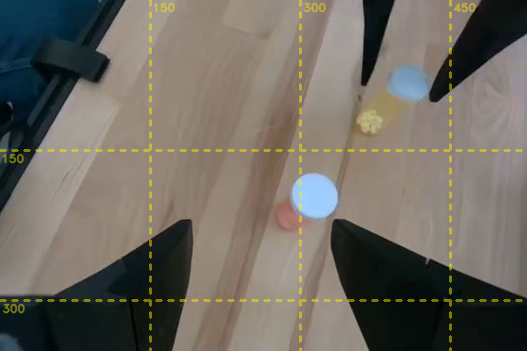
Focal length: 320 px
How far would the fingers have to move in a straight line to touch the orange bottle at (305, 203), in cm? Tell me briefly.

Approximately 7.2 cm.

